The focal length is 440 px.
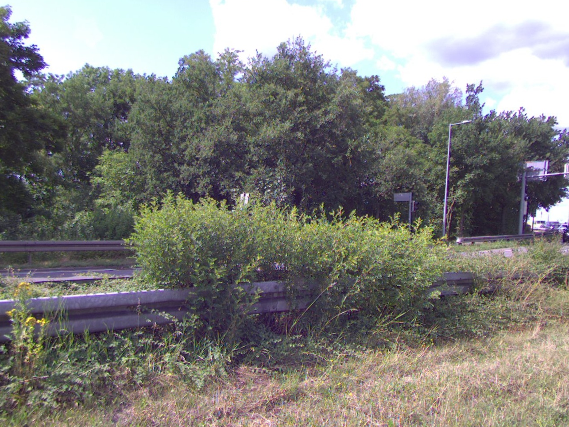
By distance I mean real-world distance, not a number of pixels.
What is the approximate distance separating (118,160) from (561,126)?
162 ft

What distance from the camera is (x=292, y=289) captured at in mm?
4417

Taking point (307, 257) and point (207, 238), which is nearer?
point (207, 238)

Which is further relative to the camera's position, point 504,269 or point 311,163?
point 311,163

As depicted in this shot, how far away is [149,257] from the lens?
375 cm

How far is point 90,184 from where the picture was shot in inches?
1268

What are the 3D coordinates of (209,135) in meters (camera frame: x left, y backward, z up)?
(4.07, -23.39, 4.04)

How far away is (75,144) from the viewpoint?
38.6m

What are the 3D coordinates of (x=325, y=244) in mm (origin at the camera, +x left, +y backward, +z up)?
(-442, -4878, -326)

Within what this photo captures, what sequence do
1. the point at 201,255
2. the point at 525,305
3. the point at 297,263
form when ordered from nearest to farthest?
the point at 201,255, the point at 297,263, the point at 525,305

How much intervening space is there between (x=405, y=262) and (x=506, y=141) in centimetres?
3901

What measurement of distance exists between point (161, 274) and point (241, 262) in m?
0.79

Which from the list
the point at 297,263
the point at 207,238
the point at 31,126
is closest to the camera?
the point at 207,238

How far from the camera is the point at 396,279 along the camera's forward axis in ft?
16.2

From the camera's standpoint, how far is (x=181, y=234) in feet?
12.5

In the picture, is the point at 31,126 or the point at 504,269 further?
the point at 31,126

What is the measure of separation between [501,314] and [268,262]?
350cm

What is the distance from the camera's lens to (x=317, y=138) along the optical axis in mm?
24310

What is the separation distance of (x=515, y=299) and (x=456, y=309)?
45.8 inches

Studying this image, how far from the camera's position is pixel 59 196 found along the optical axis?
116 feet

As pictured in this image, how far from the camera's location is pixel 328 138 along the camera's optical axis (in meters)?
22.6

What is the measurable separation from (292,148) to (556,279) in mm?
16681

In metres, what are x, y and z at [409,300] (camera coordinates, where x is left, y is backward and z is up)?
(-1.43, -5.21, -0.97)
